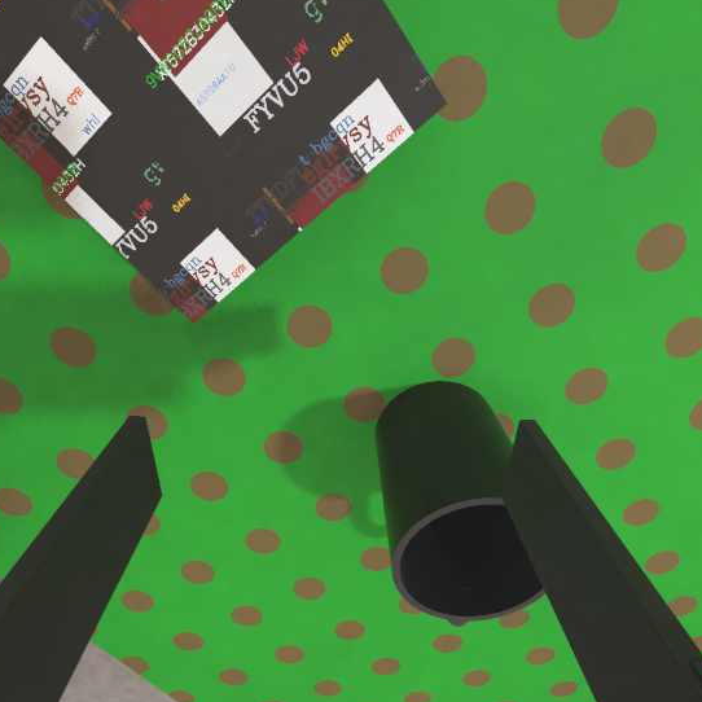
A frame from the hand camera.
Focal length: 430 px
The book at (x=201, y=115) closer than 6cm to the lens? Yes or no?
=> No
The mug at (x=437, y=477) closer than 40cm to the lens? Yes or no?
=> Yes
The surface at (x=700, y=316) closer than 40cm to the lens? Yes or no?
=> Yes
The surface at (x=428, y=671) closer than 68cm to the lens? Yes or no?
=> Yes
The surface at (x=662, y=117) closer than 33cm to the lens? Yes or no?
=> Yes
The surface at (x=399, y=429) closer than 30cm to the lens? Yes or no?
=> Yes
